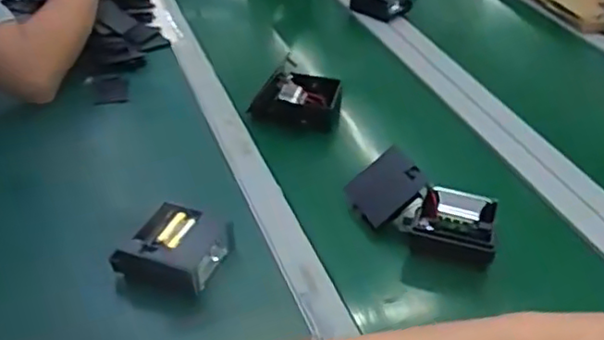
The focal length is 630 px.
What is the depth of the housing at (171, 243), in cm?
63.6
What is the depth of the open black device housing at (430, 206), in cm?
71.4
